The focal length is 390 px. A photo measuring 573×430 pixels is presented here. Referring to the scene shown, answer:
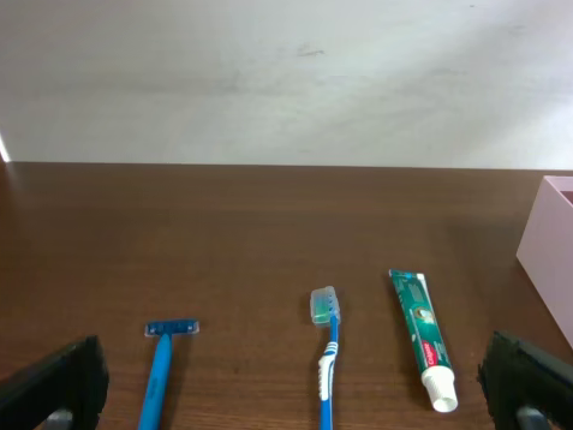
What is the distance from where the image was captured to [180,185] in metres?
0.58

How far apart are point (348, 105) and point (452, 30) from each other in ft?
0.55

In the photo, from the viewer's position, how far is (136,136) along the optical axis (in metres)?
0.64

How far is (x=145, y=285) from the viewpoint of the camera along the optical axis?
38.3cm

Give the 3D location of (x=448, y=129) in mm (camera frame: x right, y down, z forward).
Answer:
(244, -129, 579)

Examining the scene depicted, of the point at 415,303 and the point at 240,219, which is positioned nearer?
the point at 415,303

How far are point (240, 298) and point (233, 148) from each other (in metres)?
0.33

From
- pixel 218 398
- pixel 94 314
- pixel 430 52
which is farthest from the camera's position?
pixel 430 52

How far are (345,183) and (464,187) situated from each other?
0.17 m

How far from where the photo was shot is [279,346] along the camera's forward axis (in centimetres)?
31.1

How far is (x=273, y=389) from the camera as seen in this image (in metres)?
0.28

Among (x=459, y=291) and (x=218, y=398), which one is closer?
(x=218, y=398)

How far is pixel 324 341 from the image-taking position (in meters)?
0.31

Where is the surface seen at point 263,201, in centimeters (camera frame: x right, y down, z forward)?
(-3.0, -1.8, 52.6)

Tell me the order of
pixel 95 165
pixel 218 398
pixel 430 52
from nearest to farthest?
pixel 218 398
pixel 430 52
pixel 95 165

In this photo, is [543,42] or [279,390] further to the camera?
[543,42]

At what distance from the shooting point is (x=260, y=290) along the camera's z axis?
370 millimetres

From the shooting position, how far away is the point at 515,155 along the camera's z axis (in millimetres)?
588

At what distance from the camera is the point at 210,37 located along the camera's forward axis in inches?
21.75

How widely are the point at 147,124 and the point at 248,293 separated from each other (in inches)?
15.33

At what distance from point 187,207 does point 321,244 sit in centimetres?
19.4

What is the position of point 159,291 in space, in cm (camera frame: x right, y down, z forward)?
(-12.1, 7.2, 37.4)

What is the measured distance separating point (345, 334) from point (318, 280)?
0.236ft
